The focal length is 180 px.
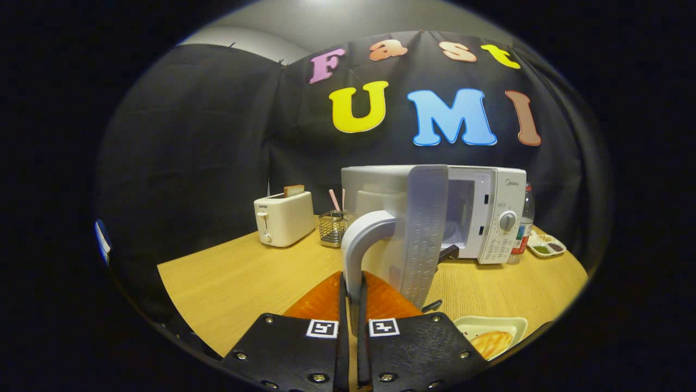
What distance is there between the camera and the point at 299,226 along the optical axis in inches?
22.00

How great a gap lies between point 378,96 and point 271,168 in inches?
27.96

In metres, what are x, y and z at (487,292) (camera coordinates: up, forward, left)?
(-0.190, 0.218, -0.251)

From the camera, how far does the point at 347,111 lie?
28.43 inches

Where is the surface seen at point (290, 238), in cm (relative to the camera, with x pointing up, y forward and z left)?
(-12.5, 51.7, 19.0)

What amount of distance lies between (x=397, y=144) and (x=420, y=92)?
0.957 feet

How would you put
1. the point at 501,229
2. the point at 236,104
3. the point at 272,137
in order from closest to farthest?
1. the point at 501,229
2. the point at 236,104
3. the point at 272,137

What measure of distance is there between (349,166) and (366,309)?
2.401 ft

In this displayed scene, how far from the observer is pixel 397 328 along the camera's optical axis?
6.0cm

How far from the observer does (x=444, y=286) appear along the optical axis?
10.66 inches

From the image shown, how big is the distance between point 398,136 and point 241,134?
781 millimetres

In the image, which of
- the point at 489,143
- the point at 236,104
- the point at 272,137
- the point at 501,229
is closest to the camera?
the point at 501,229

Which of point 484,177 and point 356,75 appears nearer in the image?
point 484,177

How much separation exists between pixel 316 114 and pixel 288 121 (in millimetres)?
184

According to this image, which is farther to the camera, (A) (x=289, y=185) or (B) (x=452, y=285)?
(A) (x=289, y=185)

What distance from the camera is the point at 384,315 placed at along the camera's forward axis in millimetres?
78

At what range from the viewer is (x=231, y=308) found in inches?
8.55

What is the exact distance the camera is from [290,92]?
82.0 cm

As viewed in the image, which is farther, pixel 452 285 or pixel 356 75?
pixel 356 75

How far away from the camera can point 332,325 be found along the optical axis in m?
0.065

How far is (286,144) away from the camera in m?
0.871

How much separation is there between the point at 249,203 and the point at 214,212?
0.213m

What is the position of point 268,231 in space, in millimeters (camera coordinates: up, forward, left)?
(-98, 495, 258)
